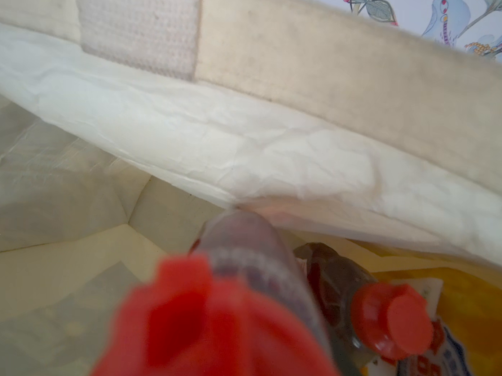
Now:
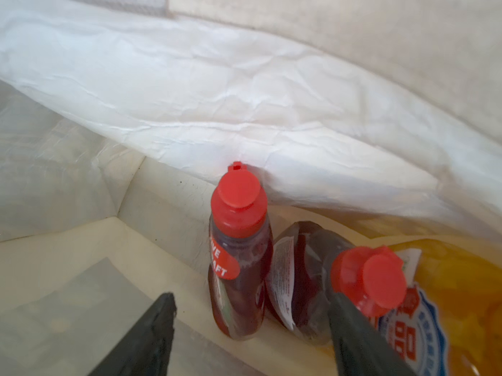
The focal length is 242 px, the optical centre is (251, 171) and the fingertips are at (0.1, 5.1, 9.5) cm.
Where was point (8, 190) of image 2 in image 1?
[27, 200]
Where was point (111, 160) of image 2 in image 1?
[122, 170]
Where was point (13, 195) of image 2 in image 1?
[31, 204]
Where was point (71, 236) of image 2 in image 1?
[84, 243]
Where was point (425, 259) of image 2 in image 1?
[447, 292]
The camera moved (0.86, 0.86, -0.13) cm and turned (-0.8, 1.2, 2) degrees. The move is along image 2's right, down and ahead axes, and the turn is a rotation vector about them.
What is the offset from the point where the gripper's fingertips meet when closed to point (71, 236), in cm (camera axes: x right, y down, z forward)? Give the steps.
Match in image 1: (84, 243)
Lens distortion: small
Without the rotation = (84, 243) rotated by (0.8, -1.2, -2) degrees = (80, 246)
Disparity in y = 246 − 236 = 10 px
Pixels from centre = 246 − 171 = 75 px
Depth = (focal length × move down − pixels from centre × move ahead) / disparity = (242 × 0.86 − 75 × (-0.13)) / 10 = (208.12 − (-9.75)) / 10 = 217.87 / 10 = 21.8 cm
Right of the camera ≈ -16.2 cm
Down from the camera ≈ 5.4 cm
From the fingertips = (right, down, depth) − fingertips = (-16.2, 5.4, 21.8) − (0.1, 5.1, 9.5) = (-16.3, 0.3, 12.3) cm
Is that point where the fingertips would close? no
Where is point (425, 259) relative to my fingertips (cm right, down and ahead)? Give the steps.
Match in image 1: (447, 292)
Lens distortion: small, but non-square pixels can throw off triangulation
Depth ≈ 14.1 cm
Right of the camera ≈ 10.2 cm
Down from the camera ≈ 4.8 cm
From the fingertips = (right, down, depth) − fingertips = (10.2, 4.8, 14.1) − (0.1, 5.1, 9.5) = (10.1, -0.3, 4.6) cm
Is that point where the fingertips would close? no
